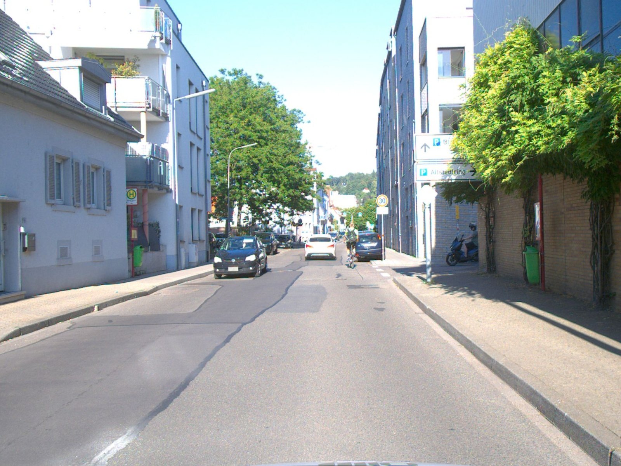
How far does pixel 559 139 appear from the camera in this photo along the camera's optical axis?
8.45 meters

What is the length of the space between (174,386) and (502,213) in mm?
12694

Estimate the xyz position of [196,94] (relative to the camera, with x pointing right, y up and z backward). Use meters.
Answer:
(-6.12, 7.15, -34.10)

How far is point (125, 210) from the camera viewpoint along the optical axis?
2175cm

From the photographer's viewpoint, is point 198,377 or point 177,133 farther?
point 177,133

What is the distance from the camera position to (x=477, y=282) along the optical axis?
52.5 ft

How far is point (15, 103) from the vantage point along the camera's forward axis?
14532 millimetres

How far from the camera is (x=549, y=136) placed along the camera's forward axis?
8424 millimetres

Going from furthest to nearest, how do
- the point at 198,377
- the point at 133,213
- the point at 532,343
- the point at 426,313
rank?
the point at 133,213 > the point at 426,313 > the point at 532,343 > the point at 198,377

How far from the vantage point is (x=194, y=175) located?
32388 millimetres

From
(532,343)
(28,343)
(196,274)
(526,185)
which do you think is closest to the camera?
(532,343)

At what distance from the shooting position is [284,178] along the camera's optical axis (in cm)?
5622

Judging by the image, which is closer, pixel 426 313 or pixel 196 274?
pixel 426 313

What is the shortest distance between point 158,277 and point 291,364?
16694mm

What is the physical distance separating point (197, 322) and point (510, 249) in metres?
9.07

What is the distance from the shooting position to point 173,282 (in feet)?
69.4

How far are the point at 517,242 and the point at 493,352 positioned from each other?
896 cm

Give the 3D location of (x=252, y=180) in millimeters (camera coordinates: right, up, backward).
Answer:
(-5658, 4861, -61098)

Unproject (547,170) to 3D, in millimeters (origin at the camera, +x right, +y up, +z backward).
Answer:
(4163, 1048, -10845)

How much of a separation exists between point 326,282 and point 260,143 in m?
37.5

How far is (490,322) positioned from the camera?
9848mm

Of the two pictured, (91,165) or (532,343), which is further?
(91,165)

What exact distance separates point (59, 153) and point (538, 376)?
14.3 m
